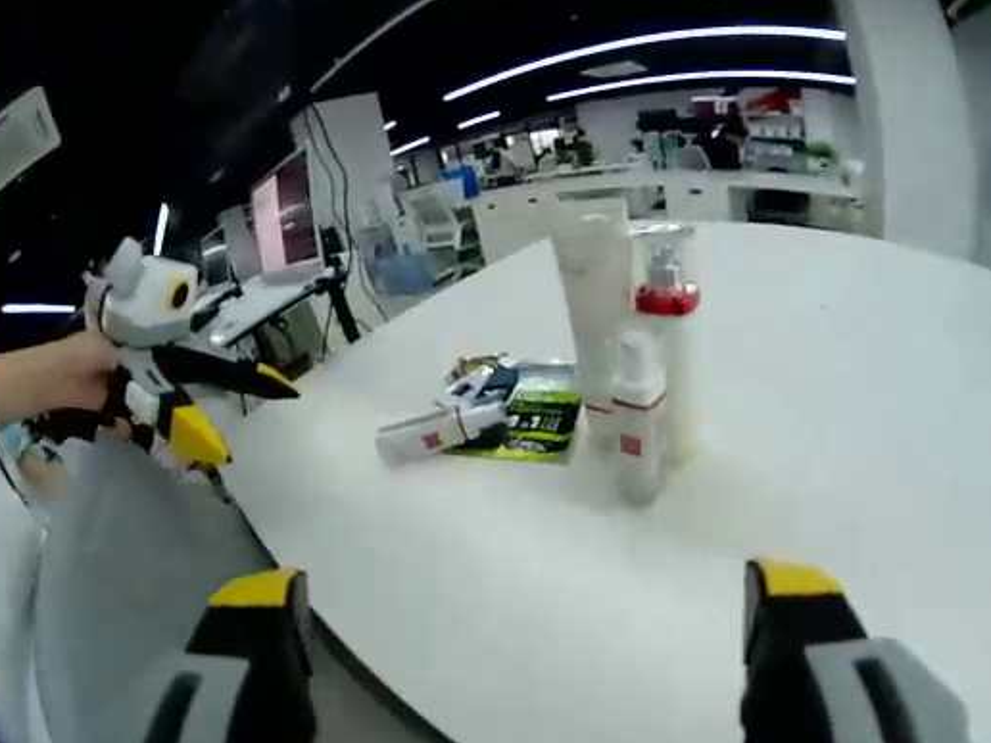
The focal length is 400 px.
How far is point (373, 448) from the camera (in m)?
0.38
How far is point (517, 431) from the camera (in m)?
0.35
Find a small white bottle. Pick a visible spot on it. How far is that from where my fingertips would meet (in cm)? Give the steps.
Where the fingertips would meet: pixel (558, 555), depth ~ 12.8 cm
Small white bottle: pixel (640, 369), depth ~ 21.4 cm
Forward = object depth - fingertip depth = 21.4 - 12.8 = 8.6 cm
Right of the fingertips ~ 5.2 cm
Down from the fingertips ~ -6.7 cm
Distance = sqrt(forward**2 + right**2 + down**2) = sqrt(8.6**2 + 5.2**2 + (-6.7)**2) = 12.1 cm
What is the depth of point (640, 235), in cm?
22.2
